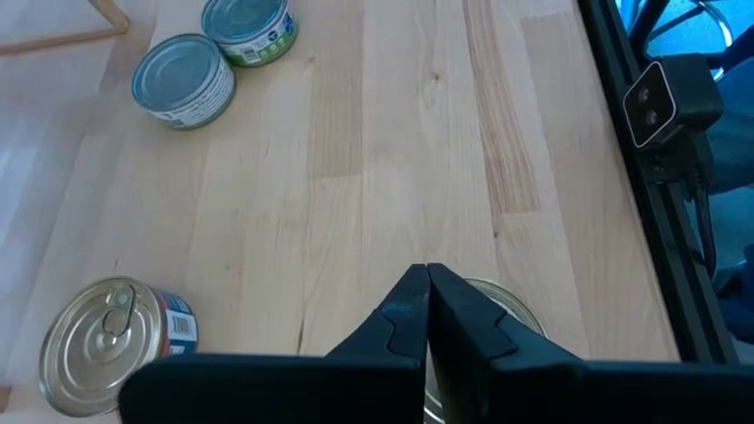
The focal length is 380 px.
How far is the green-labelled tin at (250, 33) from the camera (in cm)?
33.9
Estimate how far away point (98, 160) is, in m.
0.35
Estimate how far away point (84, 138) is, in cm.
36.8
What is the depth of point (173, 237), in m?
0.31
